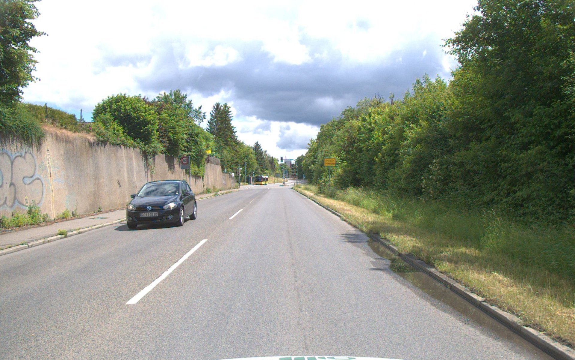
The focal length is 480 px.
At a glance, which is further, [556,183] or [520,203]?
[520,203]

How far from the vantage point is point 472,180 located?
18.2m

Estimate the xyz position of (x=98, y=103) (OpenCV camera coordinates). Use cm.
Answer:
(-1208, -440, 3020)

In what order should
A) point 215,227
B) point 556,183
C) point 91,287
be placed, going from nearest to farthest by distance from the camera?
point 91,287 → point 556,183 → point 215,227

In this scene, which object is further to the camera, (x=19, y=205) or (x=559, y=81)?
(x=19, y=205)

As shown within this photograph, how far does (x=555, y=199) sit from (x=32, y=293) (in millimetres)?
11248

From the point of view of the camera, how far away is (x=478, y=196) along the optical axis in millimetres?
16948

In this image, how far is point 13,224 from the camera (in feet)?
48.6

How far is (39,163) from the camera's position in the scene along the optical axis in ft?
56.1

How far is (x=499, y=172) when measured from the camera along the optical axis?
572 inches

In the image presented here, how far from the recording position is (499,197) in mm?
14555

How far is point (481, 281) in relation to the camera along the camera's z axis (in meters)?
6.61

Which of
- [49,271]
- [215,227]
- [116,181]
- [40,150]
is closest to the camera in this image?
[49,271]

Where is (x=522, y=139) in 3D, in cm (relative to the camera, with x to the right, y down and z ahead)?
(631, -98, 1325)

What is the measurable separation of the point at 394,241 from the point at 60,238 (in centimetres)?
905

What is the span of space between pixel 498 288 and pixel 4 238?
12.4m

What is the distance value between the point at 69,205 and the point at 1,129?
5.28 meters

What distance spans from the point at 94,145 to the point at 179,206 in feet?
27.6

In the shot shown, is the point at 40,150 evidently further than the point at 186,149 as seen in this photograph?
No

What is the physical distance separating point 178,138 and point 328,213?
63.2 feet

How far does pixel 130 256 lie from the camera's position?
9729 millimetres

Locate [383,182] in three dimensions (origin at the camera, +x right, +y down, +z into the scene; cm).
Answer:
(580, 31, 3073)

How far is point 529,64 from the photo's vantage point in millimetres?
13660
